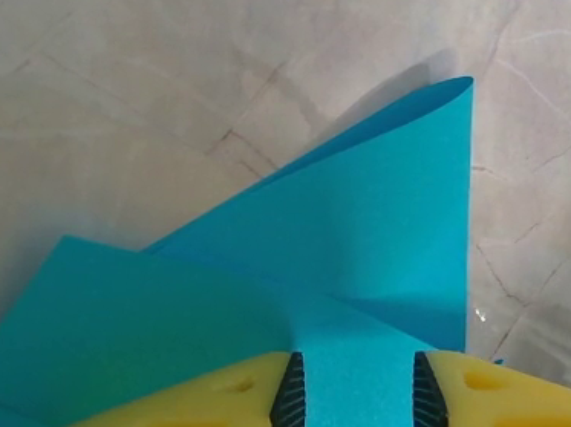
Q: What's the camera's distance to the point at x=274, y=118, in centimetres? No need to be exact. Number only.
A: 7
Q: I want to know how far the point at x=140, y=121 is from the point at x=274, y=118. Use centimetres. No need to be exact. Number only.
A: 2
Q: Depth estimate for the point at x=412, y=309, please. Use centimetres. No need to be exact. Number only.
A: 11
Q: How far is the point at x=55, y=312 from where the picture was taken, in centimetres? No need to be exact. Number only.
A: 7
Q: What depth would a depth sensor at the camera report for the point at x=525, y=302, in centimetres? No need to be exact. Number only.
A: 15
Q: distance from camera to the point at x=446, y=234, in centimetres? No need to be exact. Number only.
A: 11
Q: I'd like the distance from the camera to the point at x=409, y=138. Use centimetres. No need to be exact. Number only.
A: 9
